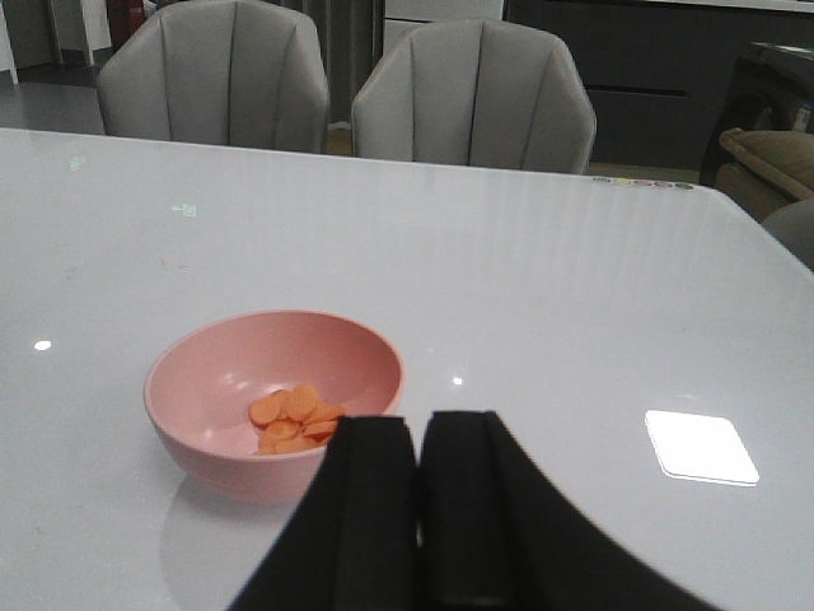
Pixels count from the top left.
The pink bowl at pixel (201, 387) within 30 inches of the fingers' ends? -> yes
